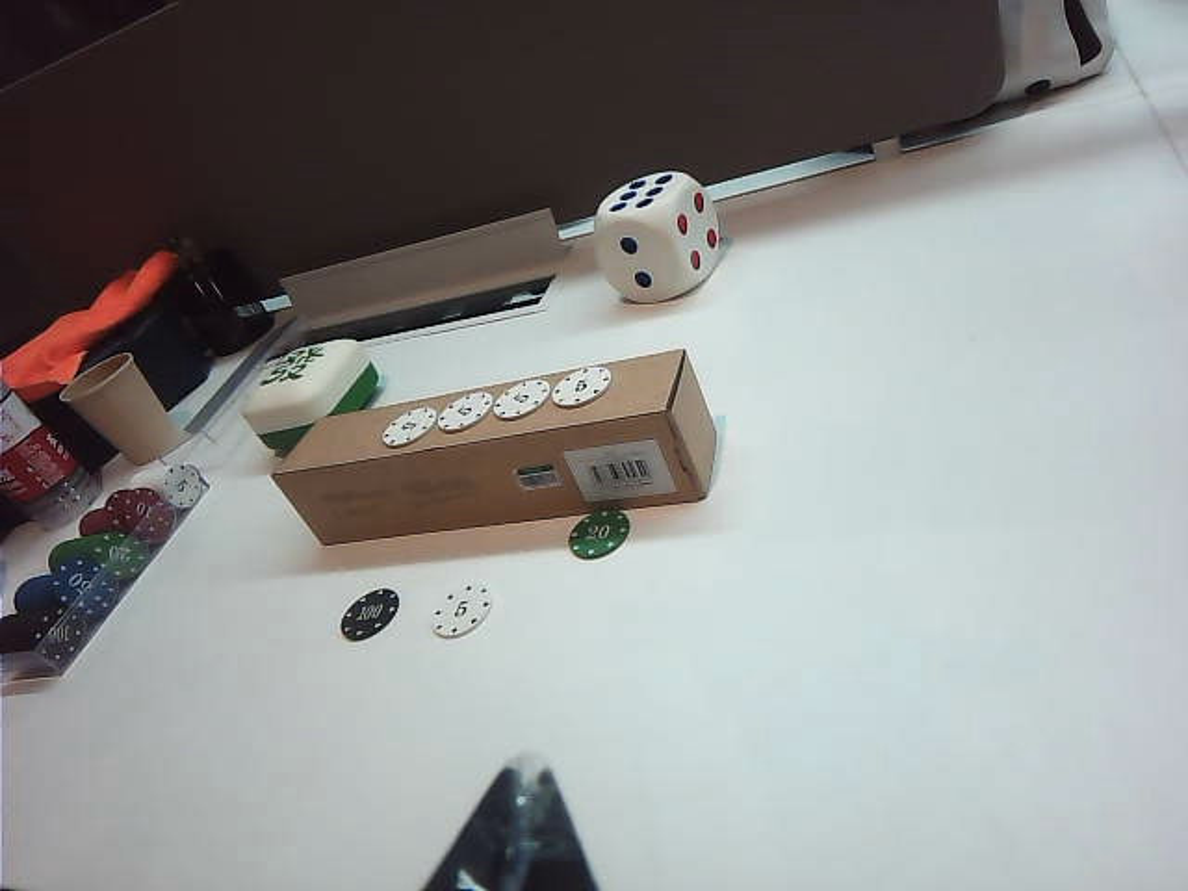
Operator: Is the box small enough across to fit a 7.4 inches opening? Yes or no?
Robot: Yes.
Operator: Looking at this photo, what's the depth of the box?
Robot: 20 inches.
Operator: Can u tell how long the box is
Robot: 12 inches.
Operator: From the camera, how far is the green chip?
Robot: 20 inches.
